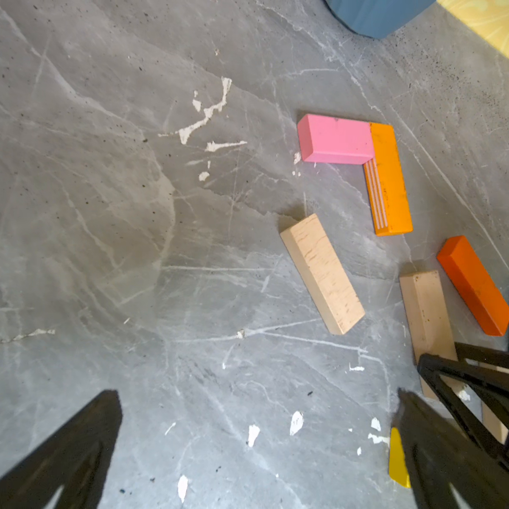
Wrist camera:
> Please check if the fingers are aligned to the yellow block seen at (x=382, y=170) within 2 inches. Return a boolean.
False
